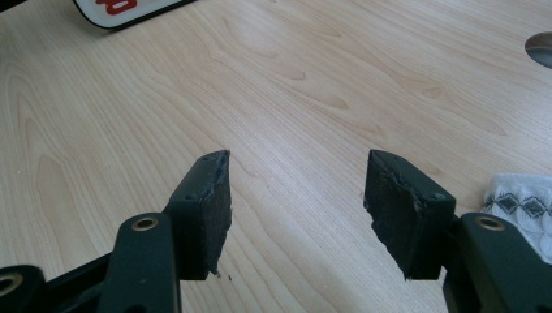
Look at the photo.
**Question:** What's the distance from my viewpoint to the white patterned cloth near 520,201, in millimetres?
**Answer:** 153

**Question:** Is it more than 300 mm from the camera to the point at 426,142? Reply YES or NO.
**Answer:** NO

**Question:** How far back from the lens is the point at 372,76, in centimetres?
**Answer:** 24.3

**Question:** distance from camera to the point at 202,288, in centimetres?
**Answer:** 17.2

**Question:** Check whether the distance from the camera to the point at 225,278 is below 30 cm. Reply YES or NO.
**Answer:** YES

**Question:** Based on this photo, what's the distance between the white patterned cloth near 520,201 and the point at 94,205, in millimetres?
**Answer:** 279

